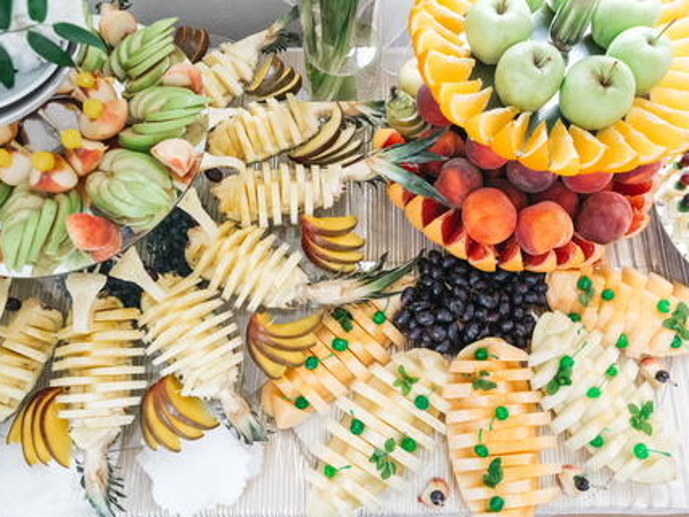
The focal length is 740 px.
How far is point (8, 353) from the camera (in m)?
0.763
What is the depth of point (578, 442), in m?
0.796
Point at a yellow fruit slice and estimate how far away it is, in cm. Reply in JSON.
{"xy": [673, 115], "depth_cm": 66.4}
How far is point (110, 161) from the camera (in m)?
0.633
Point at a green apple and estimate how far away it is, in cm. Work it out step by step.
Pixel: (596, 92)
Edges: (565, 116), (628, 68)
Size in the image = sqrt((628 - 565)^2 + (116 - 68)^2) = 79 px
True size: about 6.9 cm
Depth = focal length * true size / size in the image = 740 * 6.9 / 79 = 64.6 cm
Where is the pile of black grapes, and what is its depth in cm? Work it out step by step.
Pixel: (469, 305)
Edges: (395, 314), (546, 301)
Size in the image = sqrt((546 - 395)^2 + (314 - 301)^2) = 152 px
True size: about 17.0 cm
Depth = focal length * true size / size in the image = 740 * 17.0 / 152 = 82.8 cm
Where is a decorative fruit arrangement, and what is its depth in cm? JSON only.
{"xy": [377, 435], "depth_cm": 79.2}
